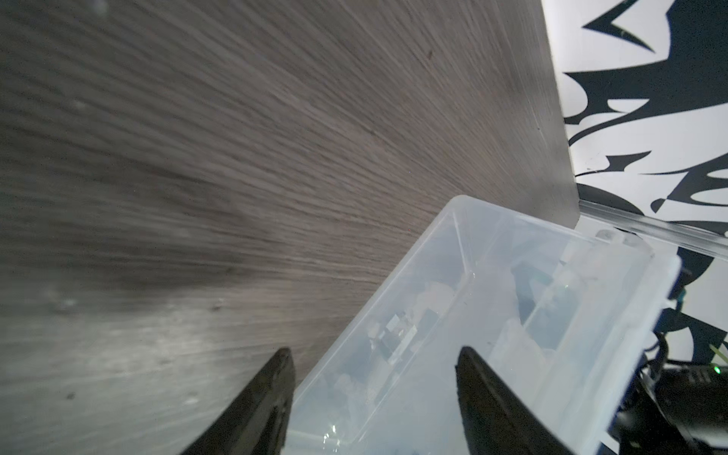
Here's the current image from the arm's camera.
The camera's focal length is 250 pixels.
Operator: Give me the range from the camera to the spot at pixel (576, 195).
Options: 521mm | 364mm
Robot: 521mm
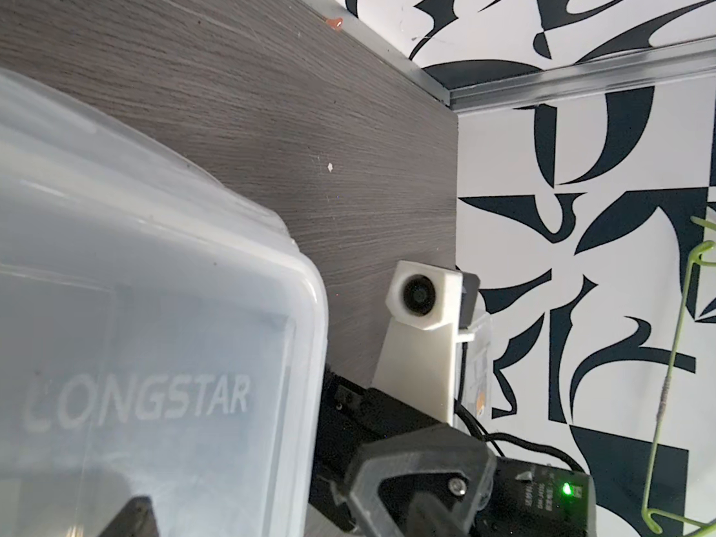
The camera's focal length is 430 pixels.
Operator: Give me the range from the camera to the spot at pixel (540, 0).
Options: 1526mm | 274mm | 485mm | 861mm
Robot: 485mm
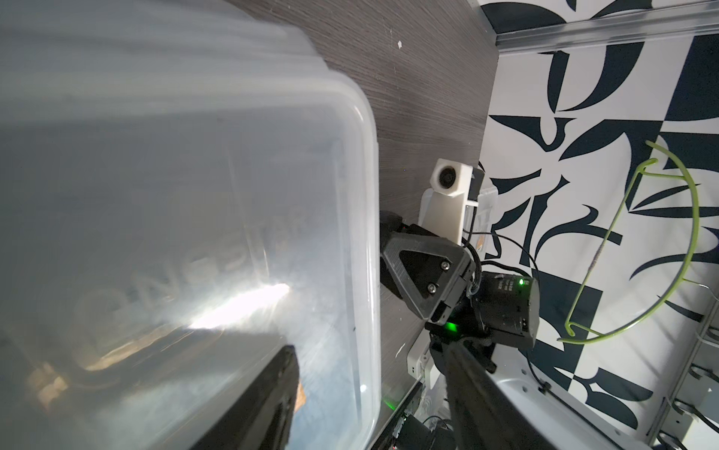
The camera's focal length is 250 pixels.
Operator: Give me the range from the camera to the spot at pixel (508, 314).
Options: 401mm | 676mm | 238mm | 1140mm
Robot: 238mm
